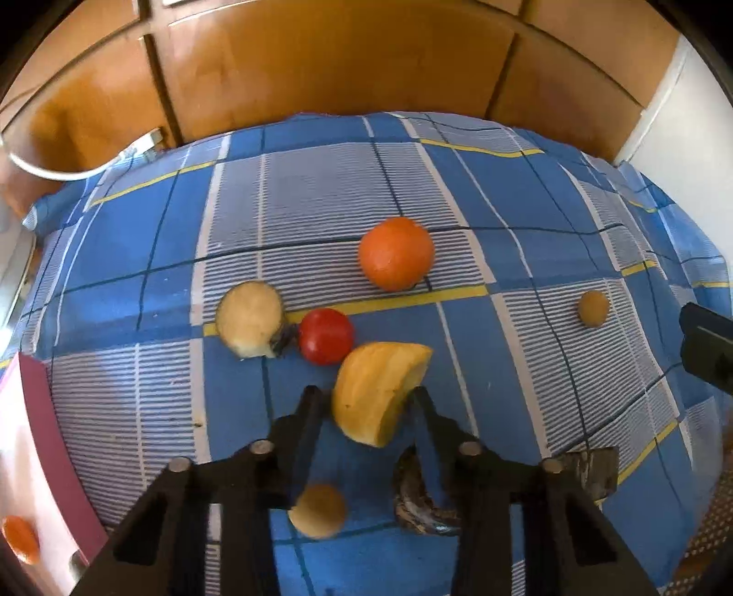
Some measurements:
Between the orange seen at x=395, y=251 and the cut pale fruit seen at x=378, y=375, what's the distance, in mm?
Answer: Estimated: 57mm.
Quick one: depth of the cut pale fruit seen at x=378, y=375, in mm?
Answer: 105mm or so.
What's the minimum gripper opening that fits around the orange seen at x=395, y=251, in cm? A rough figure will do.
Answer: The orange seen at x=395, y=251: about 4cm.
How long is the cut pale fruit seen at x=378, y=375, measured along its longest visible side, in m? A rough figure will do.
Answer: My estimate is 0.04m.
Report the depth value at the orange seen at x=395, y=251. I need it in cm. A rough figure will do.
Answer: That's 13cm.
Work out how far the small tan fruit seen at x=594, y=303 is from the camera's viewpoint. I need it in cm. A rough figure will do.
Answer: Roughly 14cm.
